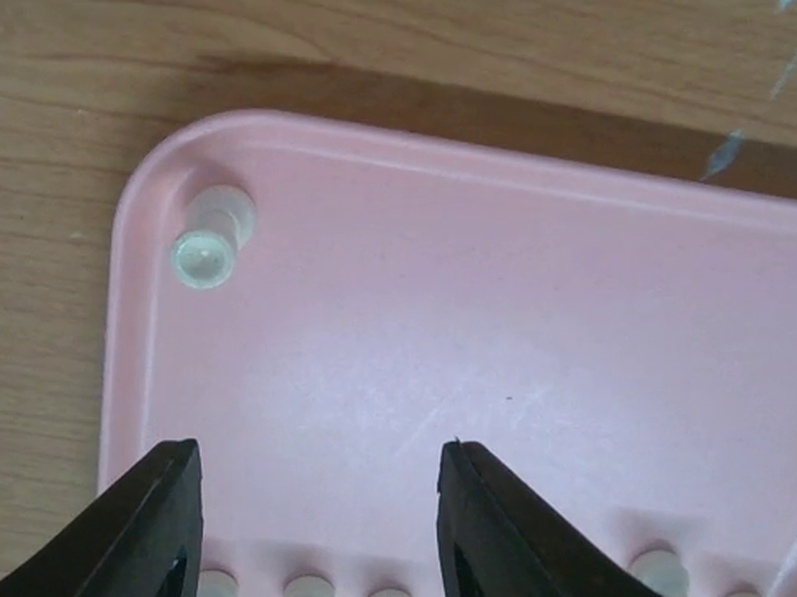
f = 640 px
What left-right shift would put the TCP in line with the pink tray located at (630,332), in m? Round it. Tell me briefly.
About 0.08 meters to the right.
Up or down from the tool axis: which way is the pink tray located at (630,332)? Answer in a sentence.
Move down.
